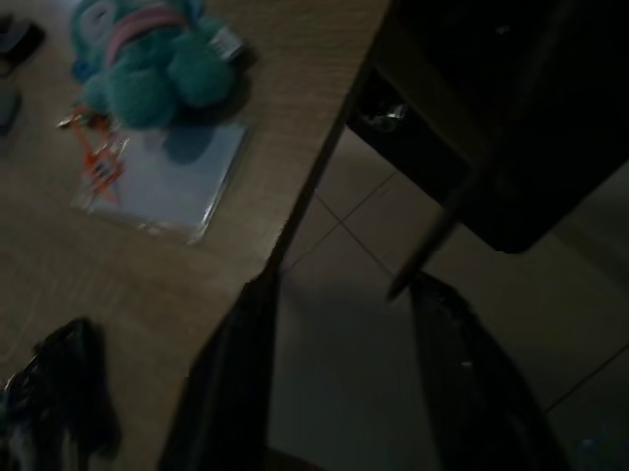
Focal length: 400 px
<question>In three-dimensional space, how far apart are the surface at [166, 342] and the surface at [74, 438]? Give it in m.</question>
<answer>Just about 0.053 m.</answer>
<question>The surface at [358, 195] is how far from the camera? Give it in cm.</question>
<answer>Roughly 101.1 cm from the viewpoint.</answer>
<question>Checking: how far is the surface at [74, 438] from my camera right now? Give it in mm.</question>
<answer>Estimated at 168 mm.</answer>
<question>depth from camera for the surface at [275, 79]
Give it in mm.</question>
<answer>I'd estimate 198 mm.</answer>
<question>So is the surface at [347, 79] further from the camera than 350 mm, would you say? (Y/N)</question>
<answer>N</answer>
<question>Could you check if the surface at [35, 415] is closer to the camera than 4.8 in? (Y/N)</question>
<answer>N</answer>
